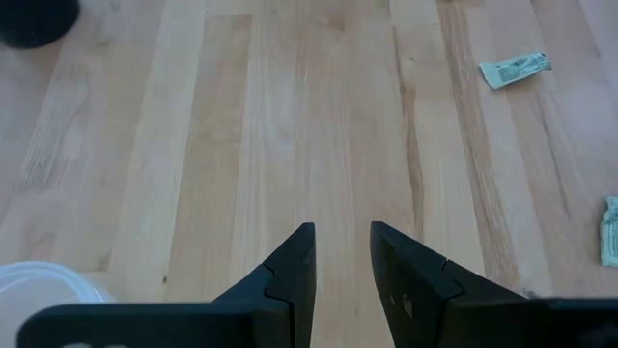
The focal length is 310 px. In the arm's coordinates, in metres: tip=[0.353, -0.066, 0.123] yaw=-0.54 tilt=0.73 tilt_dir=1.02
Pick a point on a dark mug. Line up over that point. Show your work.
Dark mug: at (37, 20)
Where the gripper would land: (324, 268)
Offset right in the image ≈ -0.267 m
Offset up in the image ≈ 0.221 m
Image right, in the arm's axes = (cos(yaw), sin(yaw)) = (cos(-0.54), sin(-0.54)) = (0.858, -0.514)
Image up, in the arm's axes = (-sin(yaw), cos(yaw)) = (0.514, 0.858)
Move = offset right × image right + offset up × image up = -0.267 × (0.858, -0.514) + 0.221 × (0.514, 0.858) = (-0.115, 0.327) m
New position = tip + move = (0.353, -0.066) + (-0.115, 0.327) = (0.238, 0.261) m
Distance to move = √((-0.115)² + 0.327²) = 0.347 m
Already lined up (within 0.02 m)? 0.347 ≥ 0.02, so no
